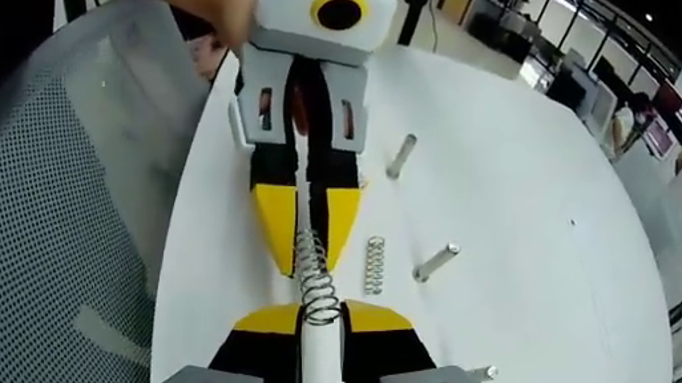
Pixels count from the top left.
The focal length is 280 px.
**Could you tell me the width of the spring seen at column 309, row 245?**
1.7 centimetres.

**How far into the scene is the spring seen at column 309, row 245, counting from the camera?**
14.7 centimetres.

